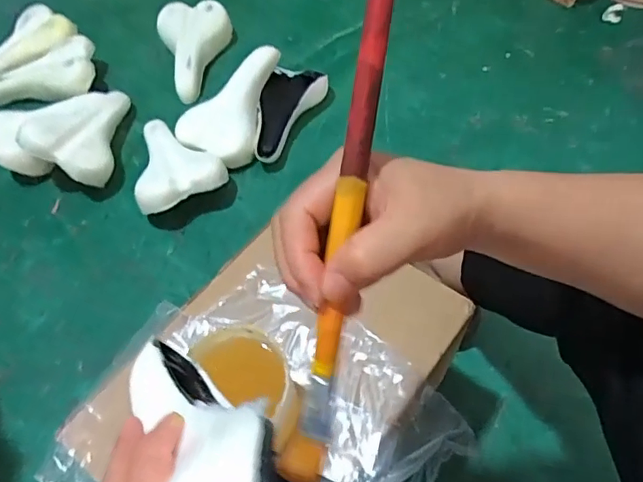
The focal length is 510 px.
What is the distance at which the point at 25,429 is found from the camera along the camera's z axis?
717mm

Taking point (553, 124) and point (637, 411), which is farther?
point (553, 124)

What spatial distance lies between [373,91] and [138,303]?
2.253 feet

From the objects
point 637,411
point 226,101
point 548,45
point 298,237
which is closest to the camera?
point 298,237

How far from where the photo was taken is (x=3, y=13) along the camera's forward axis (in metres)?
1.28

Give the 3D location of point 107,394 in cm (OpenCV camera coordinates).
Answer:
(-19.5, 14.0, 46.6)

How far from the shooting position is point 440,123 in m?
1.02

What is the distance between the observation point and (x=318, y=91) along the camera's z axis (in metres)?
1.02

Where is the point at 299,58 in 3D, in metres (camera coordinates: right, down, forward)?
(-0.050, -0.411, 1.154)

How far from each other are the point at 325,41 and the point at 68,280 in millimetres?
763

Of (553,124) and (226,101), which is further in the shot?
(553,124)

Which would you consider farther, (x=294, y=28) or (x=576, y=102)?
(x=294, y=28)

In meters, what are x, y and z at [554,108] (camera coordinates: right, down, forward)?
(0.474, -0.268, 1.042)

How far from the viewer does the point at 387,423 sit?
46.6 centimetres

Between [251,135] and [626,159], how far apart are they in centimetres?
73.2

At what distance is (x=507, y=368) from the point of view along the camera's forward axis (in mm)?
736

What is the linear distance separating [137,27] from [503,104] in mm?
874

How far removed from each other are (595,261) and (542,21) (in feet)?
3.68

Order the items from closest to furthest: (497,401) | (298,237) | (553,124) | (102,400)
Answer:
(298,237)
(102,400)
(497,401)
(553,124)

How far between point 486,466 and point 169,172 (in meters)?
0.65

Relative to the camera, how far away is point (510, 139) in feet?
3.33

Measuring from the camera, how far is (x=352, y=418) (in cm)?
47.6

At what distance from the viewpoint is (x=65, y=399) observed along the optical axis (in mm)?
742
